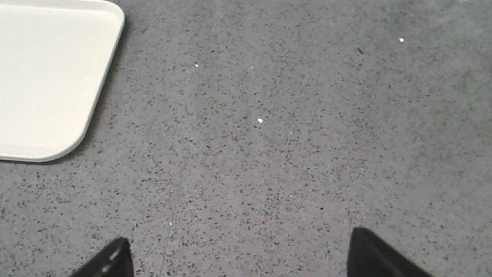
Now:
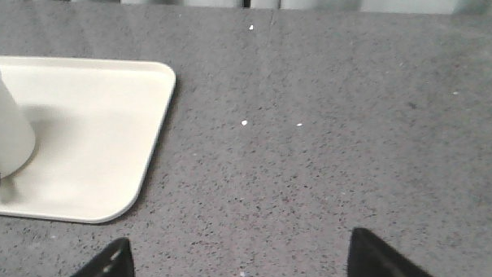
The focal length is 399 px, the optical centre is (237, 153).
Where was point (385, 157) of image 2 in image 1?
[331, 99]
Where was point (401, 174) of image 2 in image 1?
[345, 115]
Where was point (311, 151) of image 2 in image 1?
[262, 93]
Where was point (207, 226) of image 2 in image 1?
[157, 165]
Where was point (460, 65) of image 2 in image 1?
[407, 13]
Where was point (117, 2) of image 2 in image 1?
out of view
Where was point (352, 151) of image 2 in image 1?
[301, 94]
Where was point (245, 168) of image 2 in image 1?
[195, 109]
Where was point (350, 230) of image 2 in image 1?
[296, 167]
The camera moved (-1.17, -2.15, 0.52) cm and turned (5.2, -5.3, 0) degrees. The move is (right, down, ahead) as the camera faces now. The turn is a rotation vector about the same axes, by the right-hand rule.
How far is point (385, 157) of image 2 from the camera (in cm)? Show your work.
In image 1: (331, 99)
Lens distortion: small
With the camera's turn undone = (331, 99) rotated by (-5.2, 5.3, 0) degrees = (370, 135)
Parallax in y = 135 − 157 = -22 px
Pixels from centre = 135 − 153 = -18 px
Depth = (focal length × move down − pixels from centre × move ahead) ÷ parallax = (399 × (-2.15) − (-18) × 0.52) ÷ (-22) = (-857.85 − (-9.36)) ÷ (-22) = -848.49 ÷ (-22) = 38.6 cm
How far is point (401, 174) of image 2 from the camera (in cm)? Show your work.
In image 1: (345, 115)
Lens distortion: small
With the camera's turn undone = (345, 115) rotated by (-5.2, 5.3, 0) degrees = (385, 151)
Parallax in y = 151 − 174 = -23 px
Pixels from centre = 151 − 153 = -2 px
Depth = (focal length × move down − pixels from centre × move ahead) ÷ parallax = (399 × (-2.15) − (-2) × 0.52) ÷ (-23) = (-857.85 − (-1.04)) ÷ (-23) = -856.81 ÷ (-23) = 37.3 cm
